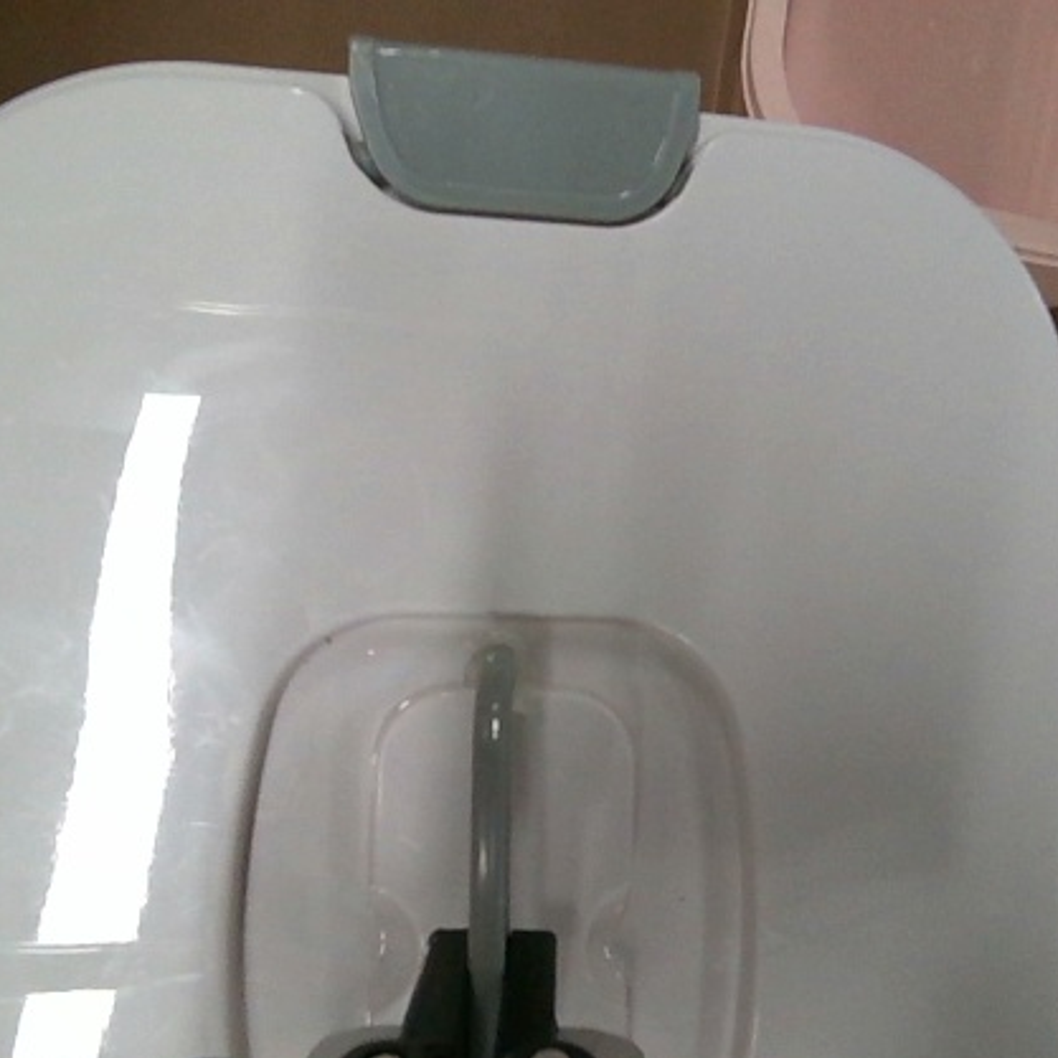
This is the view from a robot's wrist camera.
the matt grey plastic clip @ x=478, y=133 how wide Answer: The matt grey plastic clip @ x=478, y=133: about 2.7 centimeters.
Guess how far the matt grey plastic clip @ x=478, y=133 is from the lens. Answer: Close to 17.2 centimeters.
